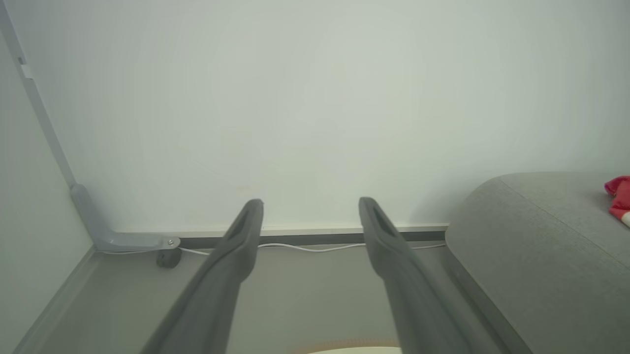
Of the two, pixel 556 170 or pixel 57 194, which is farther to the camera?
pixel 556 170

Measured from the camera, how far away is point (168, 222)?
666mm

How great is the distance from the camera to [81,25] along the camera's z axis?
0.40 metres

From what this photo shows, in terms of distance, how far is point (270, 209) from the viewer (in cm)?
68.9

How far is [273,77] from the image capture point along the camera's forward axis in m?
0.50

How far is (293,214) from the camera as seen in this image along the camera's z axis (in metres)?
0.71

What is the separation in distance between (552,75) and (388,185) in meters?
0.49

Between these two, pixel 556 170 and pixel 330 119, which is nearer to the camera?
pixel 330 119

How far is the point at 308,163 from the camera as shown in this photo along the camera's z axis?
24.59 inches

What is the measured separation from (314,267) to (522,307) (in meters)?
0.48

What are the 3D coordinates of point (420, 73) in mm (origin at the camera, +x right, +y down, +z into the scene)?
(233, -255, 535)

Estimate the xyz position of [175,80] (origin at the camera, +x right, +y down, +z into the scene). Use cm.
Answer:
(-28.6, -21.5, 47.6)

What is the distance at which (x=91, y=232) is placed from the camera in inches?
22.83

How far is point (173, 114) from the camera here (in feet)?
1.68

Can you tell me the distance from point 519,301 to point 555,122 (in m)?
0.53

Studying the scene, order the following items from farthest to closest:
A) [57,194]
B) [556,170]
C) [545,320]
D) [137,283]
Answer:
[556,170]
[137,283]
[57,194]
[545,320]

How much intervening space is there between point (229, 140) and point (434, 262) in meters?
0.71

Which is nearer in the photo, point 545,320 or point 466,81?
point 545,320

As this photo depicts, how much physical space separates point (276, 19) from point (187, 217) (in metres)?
0.54

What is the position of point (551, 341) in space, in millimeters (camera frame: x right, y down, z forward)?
(411, 272, 390)

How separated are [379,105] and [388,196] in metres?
0.28

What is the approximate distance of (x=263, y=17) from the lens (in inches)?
17.32

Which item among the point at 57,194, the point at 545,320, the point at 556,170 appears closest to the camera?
the point at 545,320
